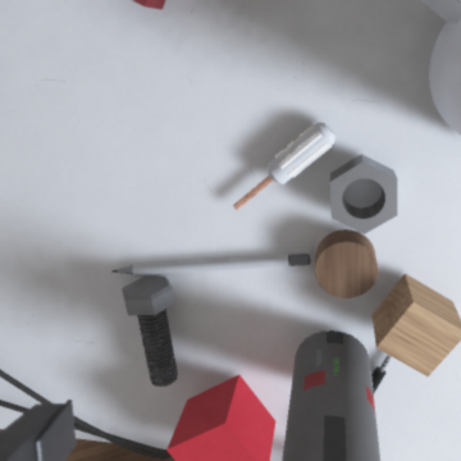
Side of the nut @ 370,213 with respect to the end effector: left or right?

For the nut @ 370,213, it's right.

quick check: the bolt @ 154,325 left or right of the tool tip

Left, judging by the image.

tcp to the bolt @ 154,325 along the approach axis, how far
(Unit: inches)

That'd be 8.5 in.

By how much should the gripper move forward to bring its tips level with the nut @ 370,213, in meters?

Around 0.193 m to go.

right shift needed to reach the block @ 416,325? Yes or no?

yes

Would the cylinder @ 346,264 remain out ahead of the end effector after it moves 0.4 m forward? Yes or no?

no

